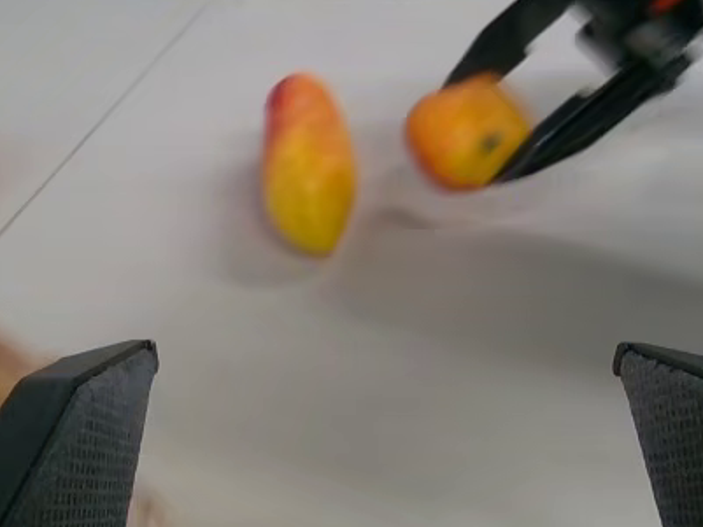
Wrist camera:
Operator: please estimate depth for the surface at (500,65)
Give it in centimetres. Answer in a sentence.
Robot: The depth of the surface at (500,65) is 31.1 cm.
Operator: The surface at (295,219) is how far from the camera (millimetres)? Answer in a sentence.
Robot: The surface at (295,219) sits 312 mm from the camera.
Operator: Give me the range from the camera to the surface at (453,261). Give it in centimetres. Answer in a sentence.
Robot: In camera coordinates, the surface at (453,261) has a depth of 30.6 cm.
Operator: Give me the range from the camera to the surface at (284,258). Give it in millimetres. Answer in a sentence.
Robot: The camera is separated from the surface at (284,258) by 317 mm.
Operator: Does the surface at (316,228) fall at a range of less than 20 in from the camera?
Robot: Yes.
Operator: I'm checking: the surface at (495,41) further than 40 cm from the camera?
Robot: No.
